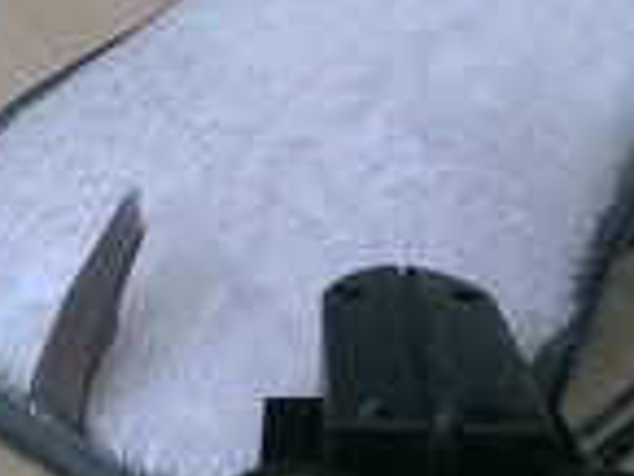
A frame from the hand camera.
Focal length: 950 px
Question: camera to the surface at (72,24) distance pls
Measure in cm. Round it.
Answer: about 24 centimeters

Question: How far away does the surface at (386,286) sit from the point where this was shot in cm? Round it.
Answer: about 10 centimeters

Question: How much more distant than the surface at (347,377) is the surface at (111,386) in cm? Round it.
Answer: about 3 centimeters

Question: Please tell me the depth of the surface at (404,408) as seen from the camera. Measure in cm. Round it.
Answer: about 8 centimeters

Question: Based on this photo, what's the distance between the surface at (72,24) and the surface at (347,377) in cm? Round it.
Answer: about 18 centimeters

